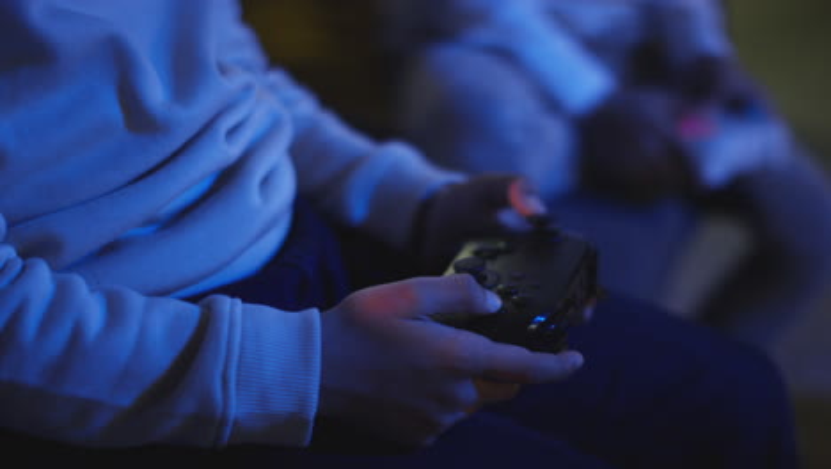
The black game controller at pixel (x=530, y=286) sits 0.607m from the camera.
